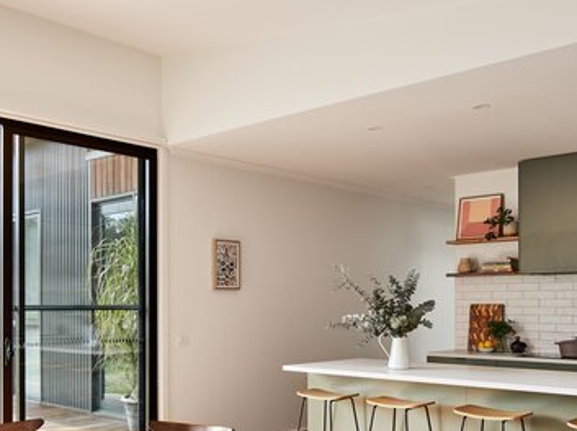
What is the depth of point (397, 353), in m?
4.562
